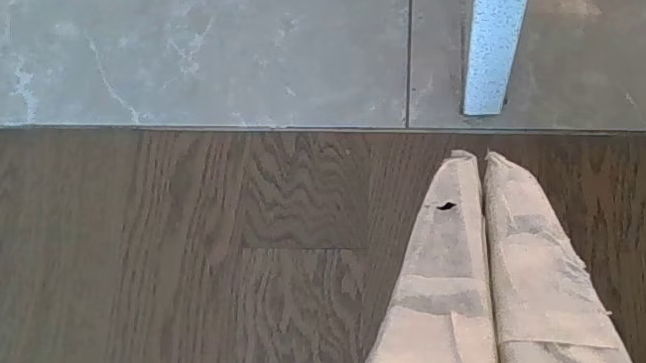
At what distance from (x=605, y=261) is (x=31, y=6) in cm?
73.0

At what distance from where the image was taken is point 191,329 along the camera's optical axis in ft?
2.244

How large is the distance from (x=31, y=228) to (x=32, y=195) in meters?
0.037

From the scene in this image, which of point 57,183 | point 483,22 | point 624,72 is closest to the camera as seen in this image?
point 483,22

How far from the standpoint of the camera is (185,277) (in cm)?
70.2

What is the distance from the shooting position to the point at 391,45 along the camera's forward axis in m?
0.754

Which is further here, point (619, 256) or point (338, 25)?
point (338, 25)

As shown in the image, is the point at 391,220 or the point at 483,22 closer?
the point at 483,22

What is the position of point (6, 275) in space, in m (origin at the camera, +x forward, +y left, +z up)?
(0.738, 0.333, -0.102)

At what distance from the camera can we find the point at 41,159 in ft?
2.528

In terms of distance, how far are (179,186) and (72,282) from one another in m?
0.147

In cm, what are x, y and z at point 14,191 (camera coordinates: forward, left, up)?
(76.4, 33.5, -1.3)

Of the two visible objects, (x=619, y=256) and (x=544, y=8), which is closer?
(x=619, y=256)

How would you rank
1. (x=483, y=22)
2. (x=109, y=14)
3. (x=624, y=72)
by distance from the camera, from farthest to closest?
(x=109, y=14) → (x=624, y=72) → (x=483, y=22)

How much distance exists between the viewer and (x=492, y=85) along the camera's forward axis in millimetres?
633

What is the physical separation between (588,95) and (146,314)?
0.535 meters

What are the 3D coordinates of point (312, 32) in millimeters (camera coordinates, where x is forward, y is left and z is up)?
(774, 10, 174)

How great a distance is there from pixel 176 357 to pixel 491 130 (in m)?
0.411

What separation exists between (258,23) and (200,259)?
0.286 metres

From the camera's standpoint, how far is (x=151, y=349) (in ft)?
2.249

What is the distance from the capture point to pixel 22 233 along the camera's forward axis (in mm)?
749

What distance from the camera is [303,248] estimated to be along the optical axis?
69.3 cm

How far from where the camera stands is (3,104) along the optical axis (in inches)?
31.52
